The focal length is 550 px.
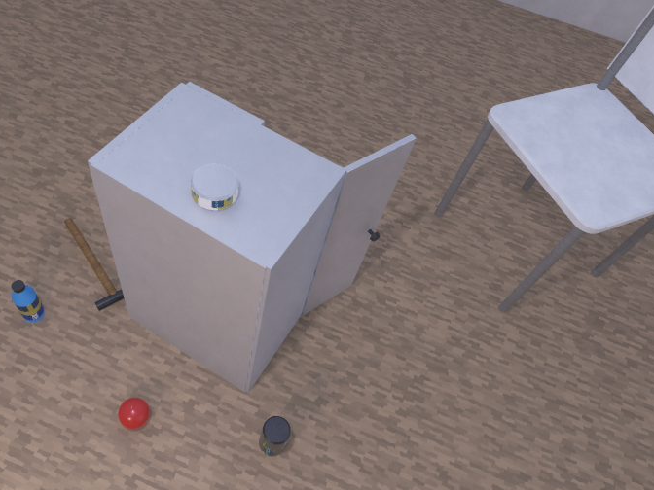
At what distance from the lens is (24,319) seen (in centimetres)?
141.1

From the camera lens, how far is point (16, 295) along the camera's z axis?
4.314ft

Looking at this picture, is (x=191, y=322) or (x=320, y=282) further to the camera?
(x=320, y=282)

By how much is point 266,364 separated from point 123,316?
419mm

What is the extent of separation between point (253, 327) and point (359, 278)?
637 mm

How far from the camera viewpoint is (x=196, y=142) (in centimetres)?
103.9

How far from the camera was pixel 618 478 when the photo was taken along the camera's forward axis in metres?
1.486

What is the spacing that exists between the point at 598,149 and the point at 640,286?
62.0 cm

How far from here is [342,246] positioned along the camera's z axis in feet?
4.443

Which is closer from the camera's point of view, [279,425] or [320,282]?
[279,425]

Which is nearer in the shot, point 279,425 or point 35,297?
point 279,425

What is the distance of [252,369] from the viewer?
1.289m

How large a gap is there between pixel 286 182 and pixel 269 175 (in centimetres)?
3.6

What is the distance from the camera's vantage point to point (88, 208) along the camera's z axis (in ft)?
5.403

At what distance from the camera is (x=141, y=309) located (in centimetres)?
138.1

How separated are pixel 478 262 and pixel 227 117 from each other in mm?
1038

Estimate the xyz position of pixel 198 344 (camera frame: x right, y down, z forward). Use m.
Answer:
(-0.323, 0.250, 1.348)

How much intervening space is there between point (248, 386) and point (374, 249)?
61.8 cm

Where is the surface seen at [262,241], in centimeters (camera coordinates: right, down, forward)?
(-11.2, -0.6, 93.9)

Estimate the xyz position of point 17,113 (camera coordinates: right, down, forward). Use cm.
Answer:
(-106.6, -45.4, 180.7)

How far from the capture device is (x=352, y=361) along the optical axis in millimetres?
1529
